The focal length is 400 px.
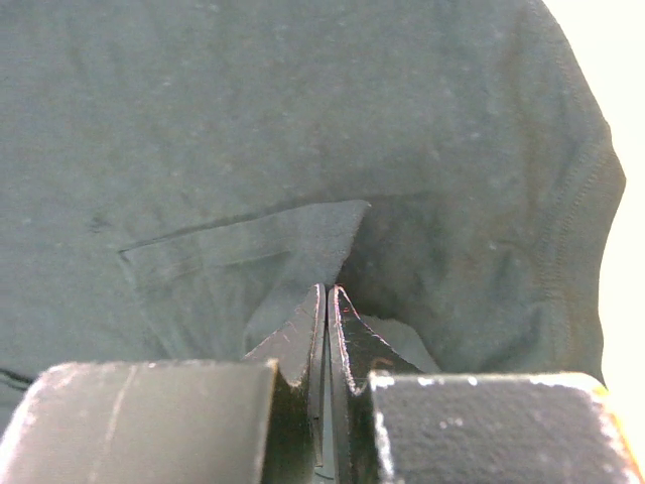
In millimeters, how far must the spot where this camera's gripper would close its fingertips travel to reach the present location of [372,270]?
67

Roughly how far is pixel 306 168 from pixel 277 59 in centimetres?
5.3

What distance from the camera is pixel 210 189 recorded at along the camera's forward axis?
8.50 inches

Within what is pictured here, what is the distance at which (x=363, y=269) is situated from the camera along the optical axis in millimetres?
212

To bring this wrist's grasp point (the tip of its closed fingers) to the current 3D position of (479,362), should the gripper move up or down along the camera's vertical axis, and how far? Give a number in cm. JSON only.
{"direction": "down", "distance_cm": 4.5}

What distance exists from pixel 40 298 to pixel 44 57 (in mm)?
152

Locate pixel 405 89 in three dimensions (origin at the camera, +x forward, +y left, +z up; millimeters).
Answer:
(182, -35, 73)

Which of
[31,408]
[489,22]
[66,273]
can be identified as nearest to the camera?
[31,408]

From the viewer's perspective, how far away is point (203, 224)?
0.223m

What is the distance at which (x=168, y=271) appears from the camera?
23.6cm

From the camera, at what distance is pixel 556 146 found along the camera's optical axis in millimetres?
178

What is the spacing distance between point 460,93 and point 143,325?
0.227 m

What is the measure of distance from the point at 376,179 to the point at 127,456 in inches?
7.03

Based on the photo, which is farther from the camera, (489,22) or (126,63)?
(126,63)

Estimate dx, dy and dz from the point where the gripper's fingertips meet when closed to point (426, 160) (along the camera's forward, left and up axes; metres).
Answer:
(0.040, -0.047, 0.060)

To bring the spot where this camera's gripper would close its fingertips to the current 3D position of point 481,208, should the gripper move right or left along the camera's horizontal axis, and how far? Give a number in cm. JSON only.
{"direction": "right", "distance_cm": 7.4}

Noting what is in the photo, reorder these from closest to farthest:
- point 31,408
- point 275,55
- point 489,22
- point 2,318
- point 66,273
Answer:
1. point 31,408
2. point 489,22
3. point 275,55
4. point 66,273
5. point 2,318

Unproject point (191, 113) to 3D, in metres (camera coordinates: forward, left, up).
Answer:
(0.205, 0.072, 0.070)

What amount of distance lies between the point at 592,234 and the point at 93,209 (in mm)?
270

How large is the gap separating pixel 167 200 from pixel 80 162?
5.8 cm

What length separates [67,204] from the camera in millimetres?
237

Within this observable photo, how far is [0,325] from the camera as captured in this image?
10.97 inches

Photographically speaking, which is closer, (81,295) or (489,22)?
(489,22)

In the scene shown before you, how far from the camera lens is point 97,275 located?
0.249 metres

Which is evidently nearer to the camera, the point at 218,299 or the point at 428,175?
the point at 428,175

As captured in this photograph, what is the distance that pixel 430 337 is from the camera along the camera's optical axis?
0.714 feet

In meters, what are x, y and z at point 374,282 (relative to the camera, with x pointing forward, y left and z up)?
(0.213, -0.023, -0.018)
